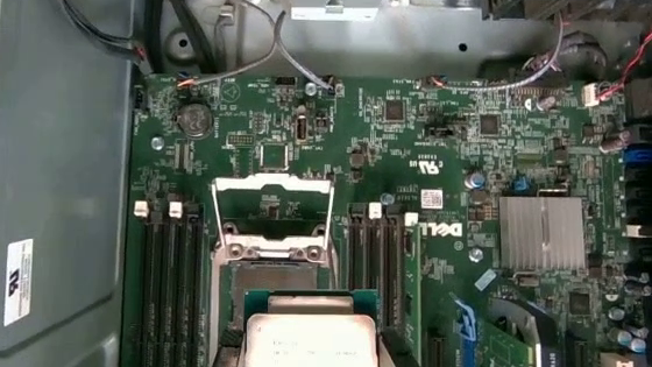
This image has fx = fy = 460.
(1) Camera distance of the ribbed silver heatsink (centimeters)?
Solution: approximately 26.5 cm
(2) Jaw opening for the ribbed silver heatsink (centimeters)?
Solution: approximately 4.6 cm
(3) Say the depth of the cpu cover. Report lengths in centimeters.
Solution: approximately 27.2 cm
